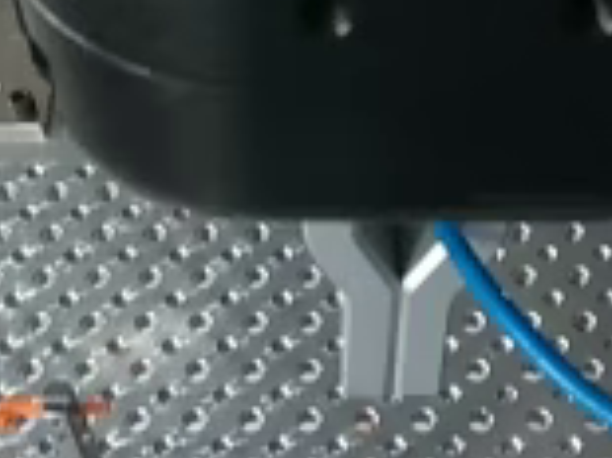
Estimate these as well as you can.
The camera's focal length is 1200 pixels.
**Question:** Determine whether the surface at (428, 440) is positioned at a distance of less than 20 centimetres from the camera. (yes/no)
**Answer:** no

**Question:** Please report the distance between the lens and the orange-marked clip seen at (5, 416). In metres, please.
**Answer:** 0.239 metres

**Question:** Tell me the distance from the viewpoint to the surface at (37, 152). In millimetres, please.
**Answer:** 486 millimetres

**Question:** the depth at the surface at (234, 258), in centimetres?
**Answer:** 45.7 centimetres

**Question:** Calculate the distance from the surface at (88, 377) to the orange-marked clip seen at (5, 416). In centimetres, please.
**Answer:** 18.8 centimetres

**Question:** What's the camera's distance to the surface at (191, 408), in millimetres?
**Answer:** 418 millimetres

